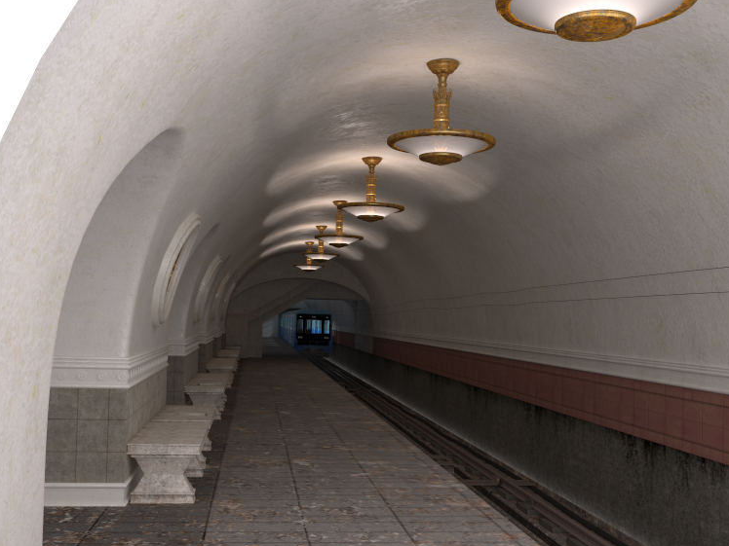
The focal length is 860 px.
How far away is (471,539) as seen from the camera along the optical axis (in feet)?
20.7

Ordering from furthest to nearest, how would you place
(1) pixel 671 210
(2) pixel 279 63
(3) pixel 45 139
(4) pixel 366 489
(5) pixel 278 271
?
(5) pixel 278 271 → (1) pixel 671 210 → (4) pixel 366 489 → (2) pixel 279 63 → (3) pixel 45 139

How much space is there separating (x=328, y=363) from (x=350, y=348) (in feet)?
26.8

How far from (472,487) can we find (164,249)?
8.09 metres

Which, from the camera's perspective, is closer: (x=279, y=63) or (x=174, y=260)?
(x=279, y=63)

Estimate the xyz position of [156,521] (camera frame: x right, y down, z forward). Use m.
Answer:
(-1.60, 1.92, 6.59)

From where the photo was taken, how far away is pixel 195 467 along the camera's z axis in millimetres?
8460

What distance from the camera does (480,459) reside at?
1644 cm

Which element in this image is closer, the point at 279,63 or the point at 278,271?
the point at 279,63

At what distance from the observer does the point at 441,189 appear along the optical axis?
14053 millimetres

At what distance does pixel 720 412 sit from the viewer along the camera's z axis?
8.45 m

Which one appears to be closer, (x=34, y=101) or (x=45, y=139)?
(x=34, y=101)

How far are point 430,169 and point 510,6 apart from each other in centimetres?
858

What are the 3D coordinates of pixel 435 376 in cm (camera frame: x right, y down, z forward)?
(181, 265, 2208)

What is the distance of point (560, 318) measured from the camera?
12761 mm

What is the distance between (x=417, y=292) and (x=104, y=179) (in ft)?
60.9

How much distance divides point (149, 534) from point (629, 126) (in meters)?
5.52

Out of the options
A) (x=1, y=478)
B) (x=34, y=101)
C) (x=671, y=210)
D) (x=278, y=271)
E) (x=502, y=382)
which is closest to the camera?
(x=34, y=101)

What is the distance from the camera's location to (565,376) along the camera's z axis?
12.6 meters

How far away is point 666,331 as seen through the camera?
9.55 m

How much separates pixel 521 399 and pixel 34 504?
11321 mm

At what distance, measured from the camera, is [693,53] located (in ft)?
21.2

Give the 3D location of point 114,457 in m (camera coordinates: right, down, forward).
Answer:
(-2.07, 1.53, 7.09)
